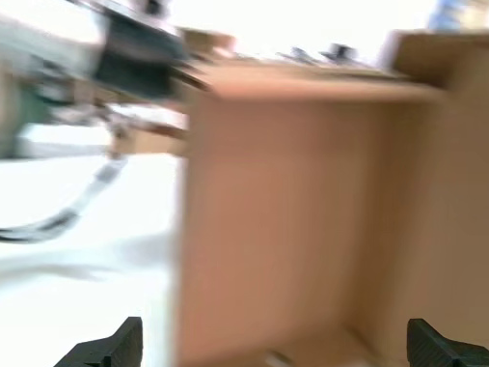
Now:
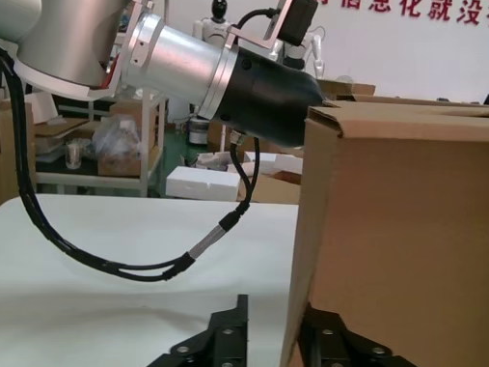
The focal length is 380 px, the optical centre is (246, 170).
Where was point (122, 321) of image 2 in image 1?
[7, 282]
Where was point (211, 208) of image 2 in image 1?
[83, 164]
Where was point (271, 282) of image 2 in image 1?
[152, 226]
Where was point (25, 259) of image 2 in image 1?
out of view
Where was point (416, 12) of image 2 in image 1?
out of view
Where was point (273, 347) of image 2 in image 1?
[159, 278]
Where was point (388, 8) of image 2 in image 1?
out of view
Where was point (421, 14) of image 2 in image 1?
out of view
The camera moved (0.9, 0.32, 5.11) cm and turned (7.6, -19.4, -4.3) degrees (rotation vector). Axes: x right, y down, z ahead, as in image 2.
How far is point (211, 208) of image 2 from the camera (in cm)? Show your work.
Match in image 1: (83, 164)
Lens distortion: small
With the camera's turn undone = (83, 164) rotated by (-7.6, 19.4, 4.3) degrees = (219, 207)
Parallax in x = 219 - 211 = 8 px, too small to triangulate
Estimated depth ≈ 73.7 cm
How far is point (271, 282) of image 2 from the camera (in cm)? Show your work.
Match in image 1: (152, 226)
Lens distortion: small
With the camera's turn undone = (152, 226) rotated by (-7.6, 19.4, 4.3) degrees = (276, 275)
Parallax in y = 275 - 282 = -7 px, too small to triangulate
Estimated depth ≈ 51.0 cm
